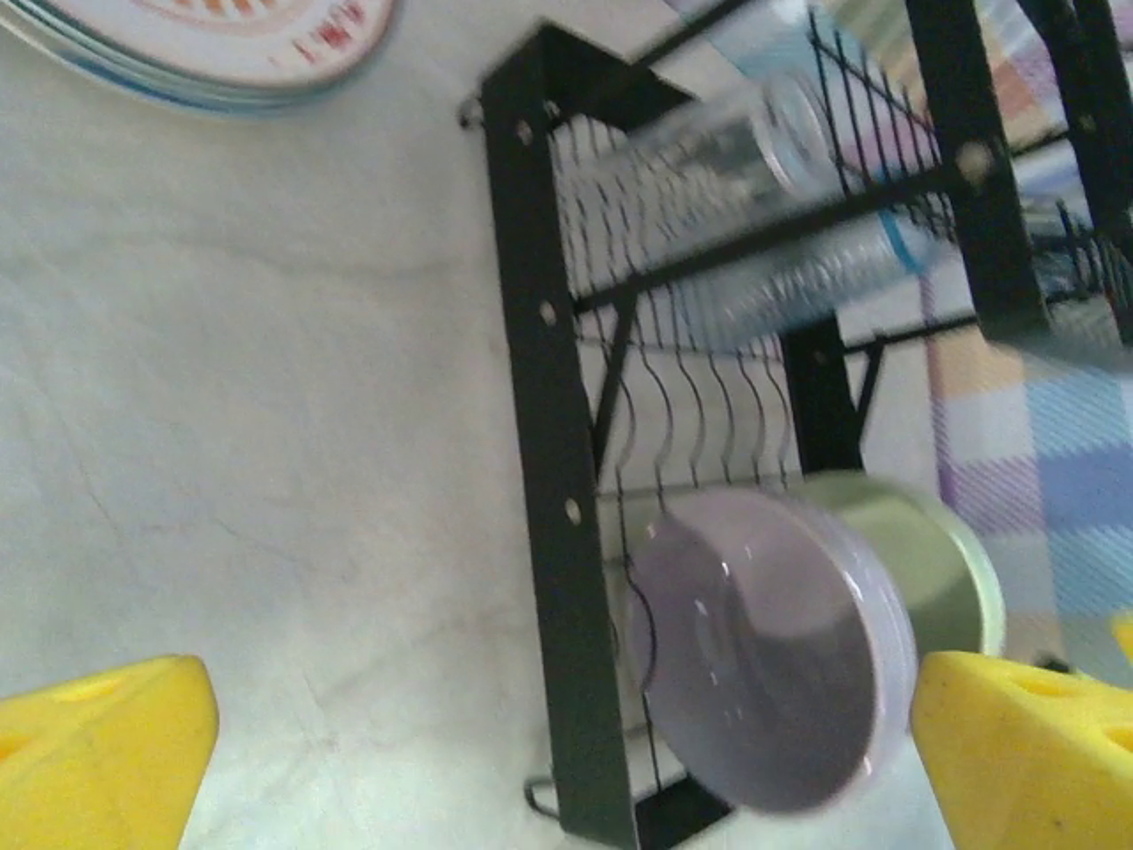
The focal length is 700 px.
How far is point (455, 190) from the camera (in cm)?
38.5
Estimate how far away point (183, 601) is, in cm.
26.1
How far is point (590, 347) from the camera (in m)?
0.406
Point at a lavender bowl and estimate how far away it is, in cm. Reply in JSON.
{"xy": [762, 647], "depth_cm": 37.5}
